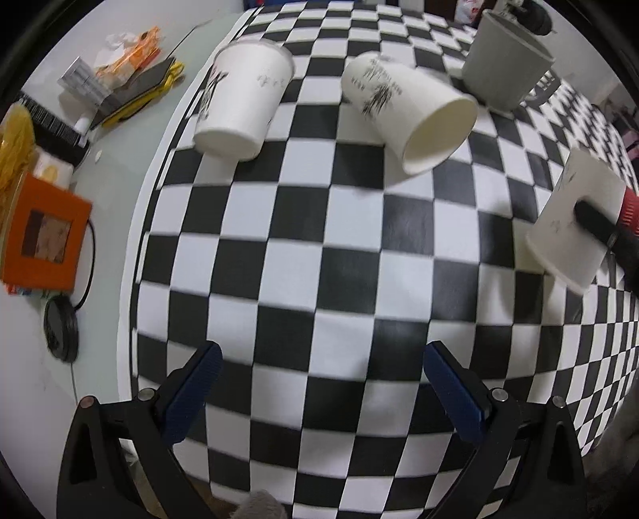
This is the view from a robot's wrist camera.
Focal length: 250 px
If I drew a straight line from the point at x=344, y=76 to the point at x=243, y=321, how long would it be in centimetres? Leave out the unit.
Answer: 20.2
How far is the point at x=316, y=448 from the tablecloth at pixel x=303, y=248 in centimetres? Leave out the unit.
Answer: 15.0
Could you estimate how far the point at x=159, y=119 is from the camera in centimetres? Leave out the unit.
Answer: 20.7
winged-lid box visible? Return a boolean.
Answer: False
